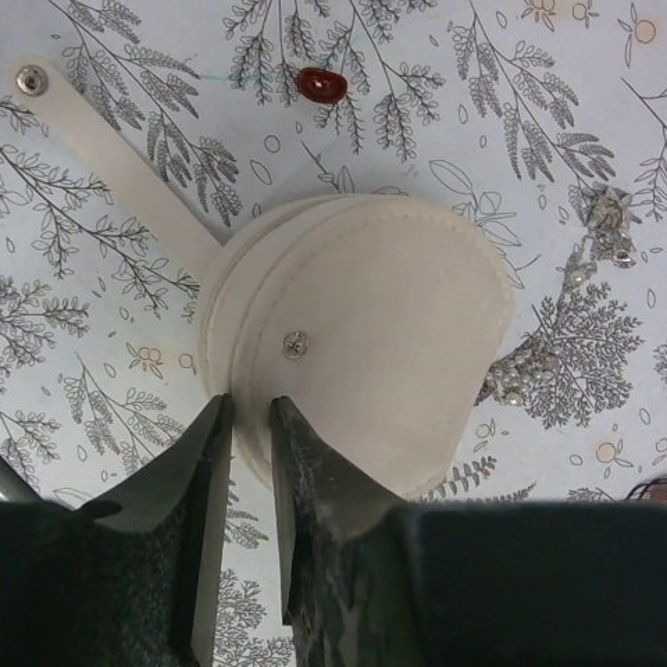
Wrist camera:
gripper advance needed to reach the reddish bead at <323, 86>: 116 mm
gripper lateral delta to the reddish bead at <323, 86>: right: 25 mm
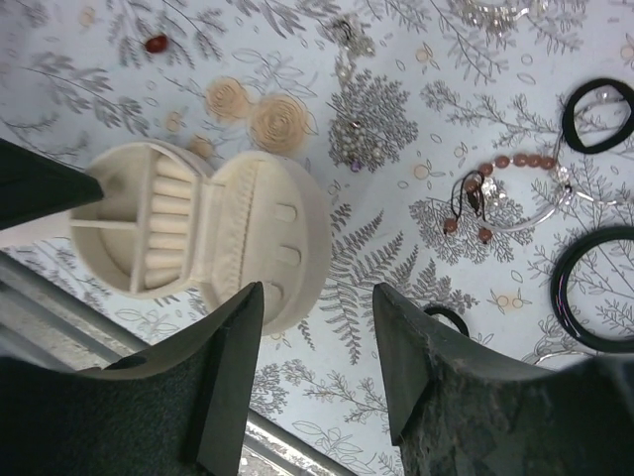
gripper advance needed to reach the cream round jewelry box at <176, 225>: 75 mm
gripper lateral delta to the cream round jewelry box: left: 86 mm
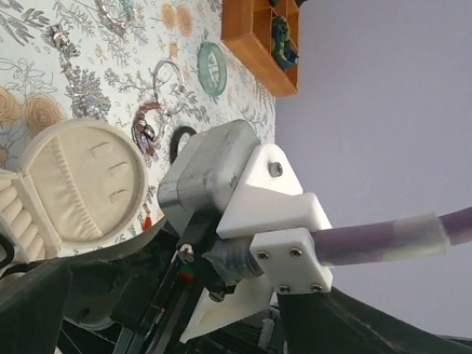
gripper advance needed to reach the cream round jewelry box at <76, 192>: 140 mm
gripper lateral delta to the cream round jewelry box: left: 74 mm
